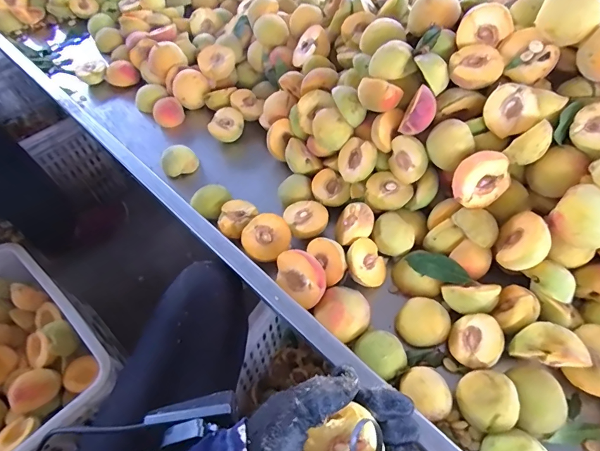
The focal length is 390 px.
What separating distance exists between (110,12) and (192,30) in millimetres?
204

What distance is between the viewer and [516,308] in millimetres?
417

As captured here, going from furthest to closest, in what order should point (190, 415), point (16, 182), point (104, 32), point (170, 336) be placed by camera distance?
point (16, 182), point (104, 32), point (170, 336), point (190, 415)

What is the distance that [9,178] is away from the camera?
2.770 feet

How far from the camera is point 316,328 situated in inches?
16.13

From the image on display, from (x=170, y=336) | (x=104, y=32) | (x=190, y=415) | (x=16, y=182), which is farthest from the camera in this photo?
(x=16, y=182)

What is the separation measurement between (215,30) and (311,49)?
28.9 centimetres

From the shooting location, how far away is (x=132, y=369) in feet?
1.369

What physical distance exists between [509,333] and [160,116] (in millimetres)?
603

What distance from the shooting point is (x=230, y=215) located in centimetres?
52.0

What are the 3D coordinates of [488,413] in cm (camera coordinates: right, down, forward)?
(17.8, 17.7, 36.7)

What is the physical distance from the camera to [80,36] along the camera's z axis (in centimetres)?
79.2

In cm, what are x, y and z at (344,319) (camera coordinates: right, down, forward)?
(4.9, 10.3, 42.9)

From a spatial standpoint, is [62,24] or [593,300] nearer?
[593,300]

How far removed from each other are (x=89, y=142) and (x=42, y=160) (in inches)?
4.83

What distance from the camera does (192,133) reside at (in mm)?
662

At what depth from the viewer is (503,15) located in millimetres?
474

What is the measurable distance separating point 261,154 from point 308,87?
0.433 feet

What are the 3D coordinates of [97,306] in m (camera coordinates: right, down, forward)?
(-0.467, 0.186, 0.901)

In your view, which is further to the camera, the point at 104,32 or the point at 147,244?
the point at 147,244

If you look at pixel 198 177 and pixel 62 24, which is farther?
pixel 62 24

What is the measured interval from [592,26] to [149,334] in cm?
57.1

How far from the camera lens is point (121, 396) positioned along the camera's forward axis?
408 millimetres
